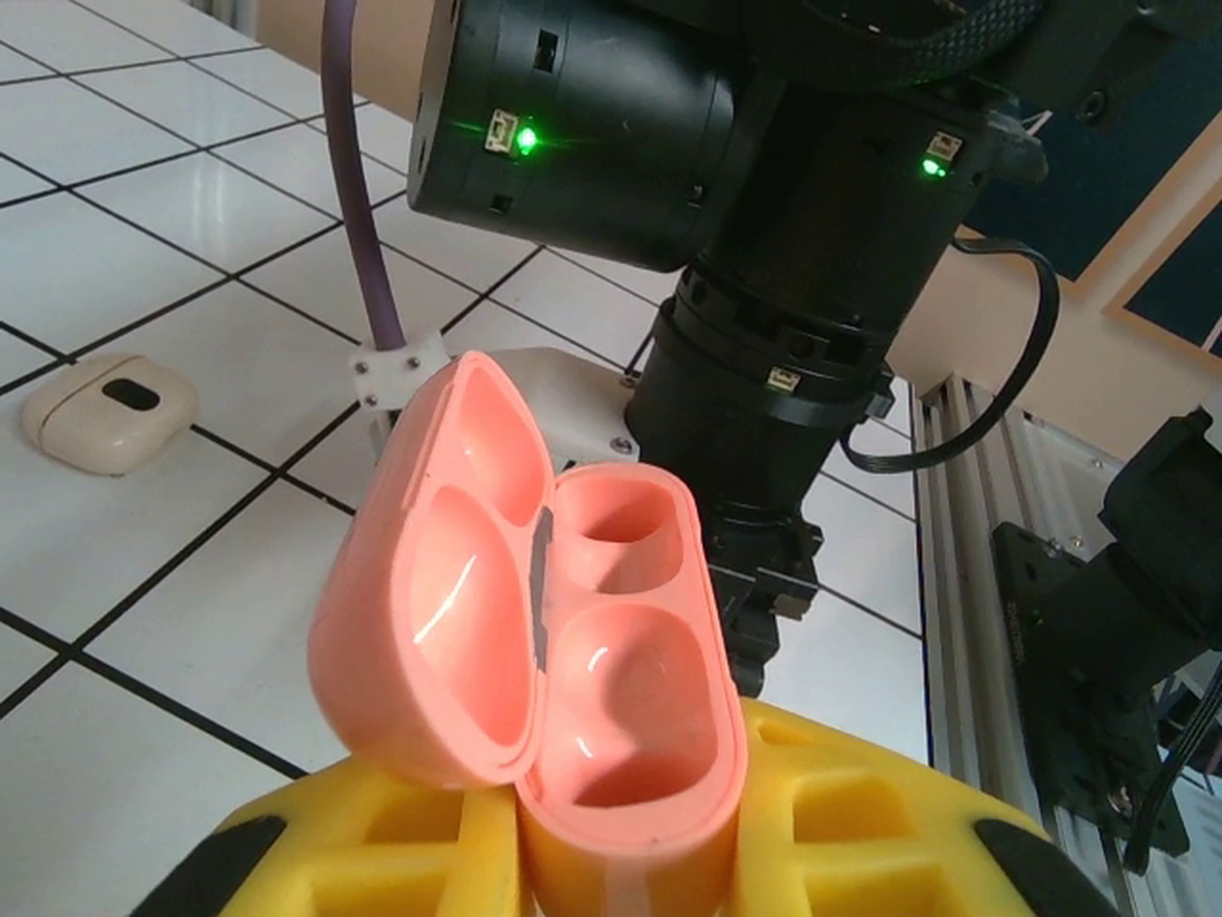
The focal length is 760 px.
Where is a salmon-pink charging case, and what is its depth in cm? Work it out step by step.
Location: (516, 631)
Endpoints: (352, 527), (744, 782)
Size in pixels = √((744 - 352)² + (782 - 527)²) = 468 px
Real size ≈ 4.1 cm
Depth = focal length × real size / size in pixels = 760 × 4.1 / 468 = 6.7 cm
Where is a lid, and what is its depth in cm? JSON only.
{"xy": [426, 667], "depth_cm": 5.6}
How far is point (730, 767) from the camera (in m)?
0.067
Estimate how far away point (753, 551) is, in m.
0.192
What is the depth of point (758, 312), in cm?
17.7
